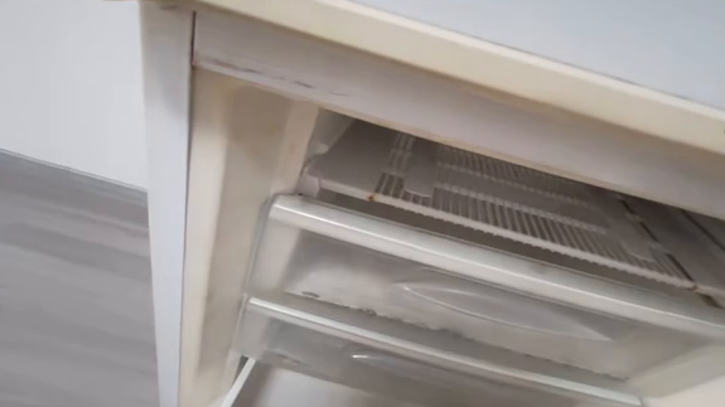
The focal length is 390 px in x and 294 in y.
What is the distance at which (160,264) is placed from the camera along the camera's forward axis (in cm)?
27.0

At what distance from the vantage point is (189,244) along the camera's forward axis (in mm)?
252

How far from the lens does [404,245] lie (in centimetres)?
25.7

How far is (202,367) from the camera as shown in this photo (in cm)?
40.1

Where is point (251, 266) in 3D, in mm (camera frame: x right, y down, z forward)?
(-91, 70, 318)

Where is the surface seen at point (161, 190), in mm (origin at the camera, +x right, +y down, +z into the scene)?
(-114, -9, 221)

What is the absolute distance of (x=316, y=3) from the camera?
3.69 inches

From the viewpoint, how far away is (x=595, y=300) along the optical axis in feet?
0.865

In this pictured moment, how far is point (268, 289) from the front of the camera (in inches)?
13.44

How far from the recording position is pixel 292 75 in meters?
0.163

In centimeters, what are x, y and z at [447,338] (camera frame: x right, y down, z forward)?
(7.2, 15.2, 32.3)

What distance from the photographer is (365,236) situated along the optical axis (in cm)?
25.7
